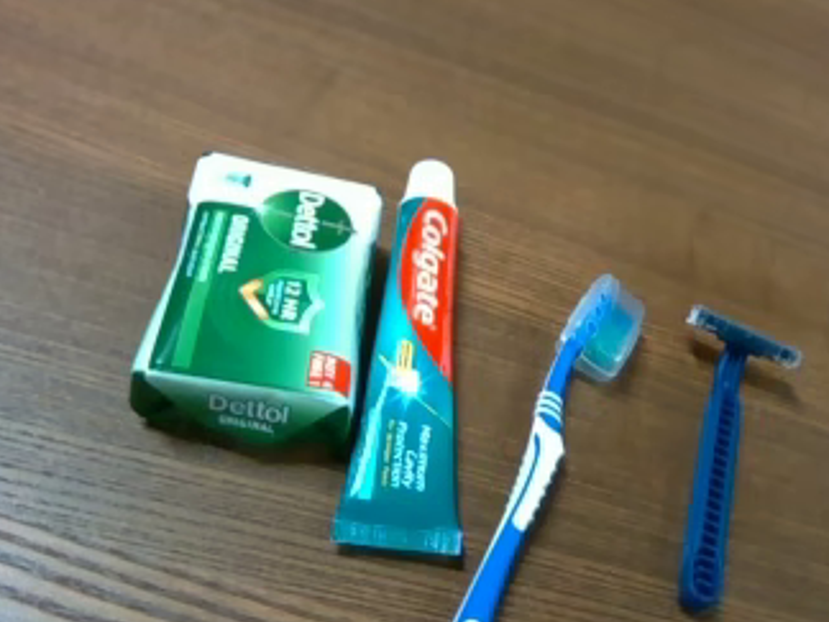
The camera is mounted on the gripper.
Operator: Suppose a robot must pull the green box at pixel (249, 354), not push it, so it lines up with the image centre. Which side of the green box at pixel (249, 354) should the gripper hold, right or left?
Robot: Right
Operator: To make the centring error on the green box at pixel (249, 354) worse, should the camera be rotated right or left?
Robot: Right
